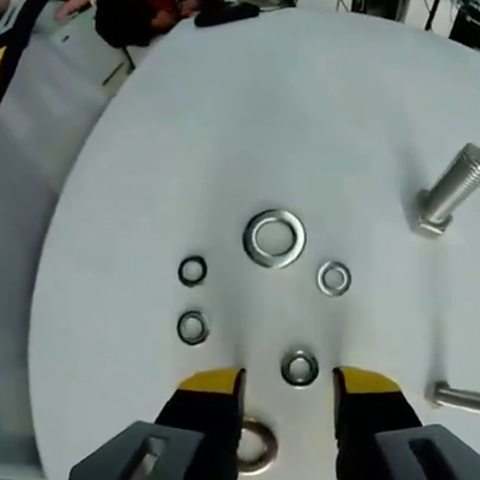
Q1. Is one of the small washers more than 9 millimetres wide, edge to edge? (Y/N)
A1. Y

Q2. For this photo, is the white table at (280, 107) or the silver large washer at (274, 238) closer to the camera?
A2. The silver large washer is closer to the camera.

